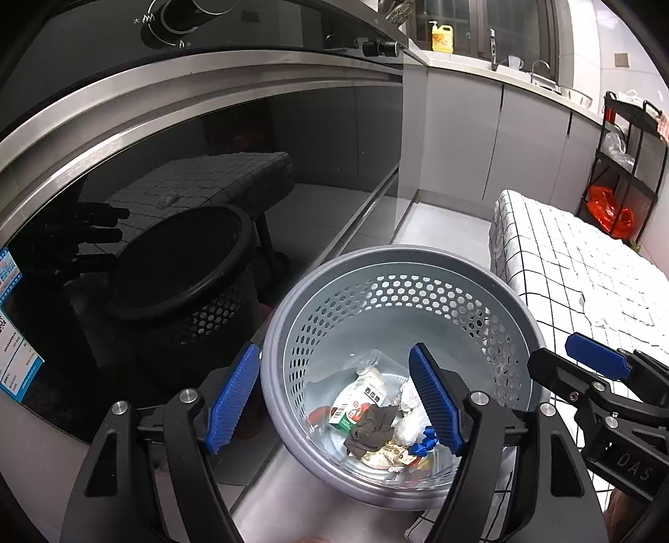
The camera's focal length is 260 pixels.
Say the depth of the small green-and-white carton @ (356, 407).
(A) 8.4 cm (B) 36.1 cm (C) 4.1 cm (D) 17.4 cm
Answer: B
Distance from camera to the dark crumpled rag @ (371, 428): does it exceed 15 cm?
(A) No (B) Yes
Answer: B
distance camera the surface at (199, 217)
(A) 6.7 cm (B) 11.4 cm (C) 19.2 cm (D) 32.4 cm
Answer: C
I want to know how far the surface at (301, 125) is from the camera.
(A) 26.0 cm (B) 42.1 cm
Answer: A
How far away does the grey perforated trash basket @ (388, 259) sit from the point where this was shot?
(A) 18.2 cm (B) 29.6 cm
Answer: B
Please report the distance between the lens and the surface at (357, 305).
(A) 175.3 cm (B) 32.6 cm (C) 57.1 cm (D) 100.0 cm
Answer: B
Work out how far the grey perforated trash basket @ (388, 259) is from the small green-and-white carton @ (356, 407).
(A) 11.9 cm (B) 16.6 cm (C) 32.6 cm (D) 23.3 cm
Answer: D
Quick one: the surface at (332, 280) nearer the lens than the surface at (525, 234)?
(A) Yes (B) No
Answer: A
